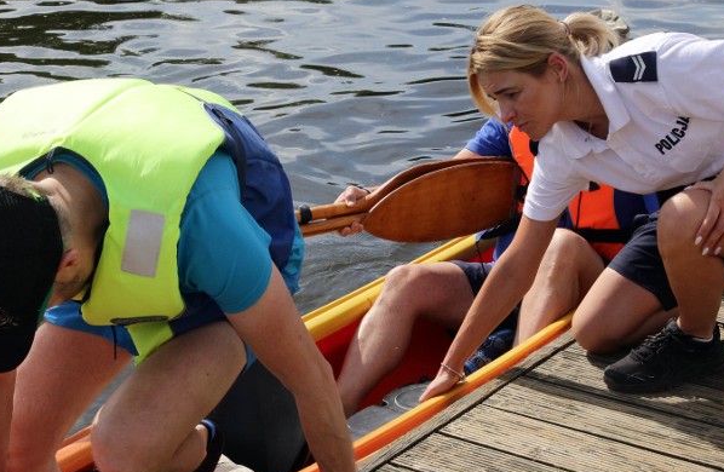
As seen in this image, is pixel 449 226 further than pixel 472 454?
Yes

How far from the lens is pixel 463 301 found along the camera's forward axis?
393cm

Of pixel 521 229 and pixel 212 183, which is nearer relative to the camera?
pixel 212 183

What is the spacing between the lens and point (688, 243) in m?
3.05

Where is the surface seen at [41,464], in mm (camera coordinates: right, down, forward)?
(-739, 527, 2716)

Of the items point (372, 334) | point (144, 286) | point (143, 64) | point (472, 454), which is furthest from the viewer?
point (143, 64)

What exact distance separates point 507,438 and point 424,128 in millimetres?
4840

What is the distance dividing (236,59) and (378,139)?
1.73 metres

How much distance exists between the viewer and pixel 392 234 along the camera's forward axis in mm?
4150

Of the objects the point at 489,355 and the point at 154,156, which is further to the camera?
the point at 489,355

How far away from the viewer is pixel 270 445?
10.8 feet

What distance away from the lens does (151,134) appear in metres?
2.24

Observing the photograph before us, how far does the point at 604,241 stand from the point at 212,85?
15.8 feet

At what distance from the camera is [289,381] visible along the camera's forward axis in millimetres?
2249

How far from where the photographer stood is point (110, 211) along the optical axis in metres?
2.13

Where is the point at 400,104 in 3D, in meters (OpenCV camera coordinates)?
(0.26, -0.90, 8.10)

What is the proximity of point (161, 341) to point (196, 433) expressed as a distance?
0.93ft

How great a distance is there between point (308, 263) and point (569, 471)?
326 centimetres

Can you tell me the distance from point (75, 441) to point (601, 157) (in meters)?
1.64

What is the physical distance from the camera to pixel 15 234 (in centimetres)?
193

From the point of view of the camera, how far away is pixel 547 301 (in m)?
3.77

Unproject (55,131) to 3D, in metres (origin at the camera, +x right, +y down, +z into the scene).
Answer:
(-0.58, -0.20, 2.26)

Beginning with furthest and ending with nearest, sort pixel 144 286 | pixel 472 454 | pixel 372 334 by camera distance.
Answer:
pixel 372 334 → pixel 472 454 → pixel 144 286
